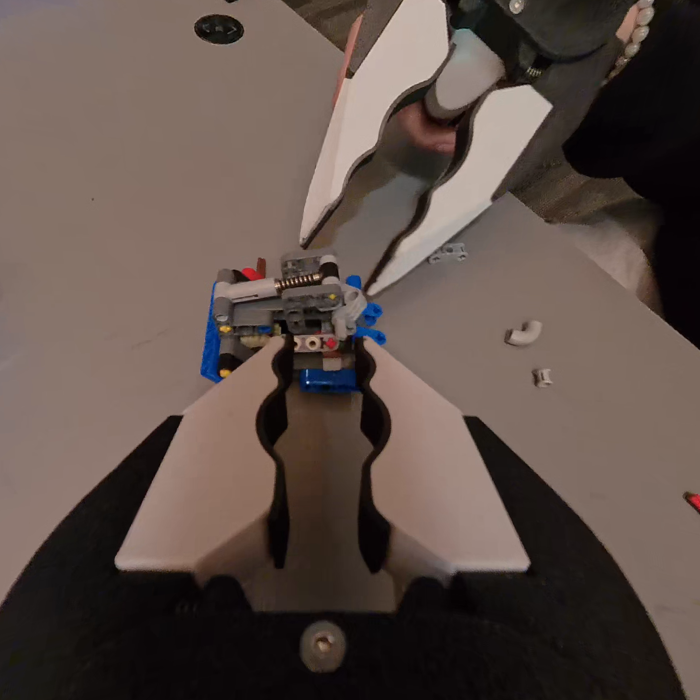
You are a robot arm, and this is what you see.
**Of the point at (657,286) and the point at (478,73), which one is farther from the camera?**
the point at (657,286)

**please estimate depth for the point at (335,400)**
0.186 m

**Is the point at (77,614) set back farther from the camera than the point at (615,160)? (Y/N)**
N

**So how far is the point at (478,73) from the point at (647,166)?**
0.205 m

**How far apart are the point at (657,286) and the point at (335,400) in real space, point to point?**
0.282 m

**The point at (77,614) from the point at (220,203), distance?**
0.219 m

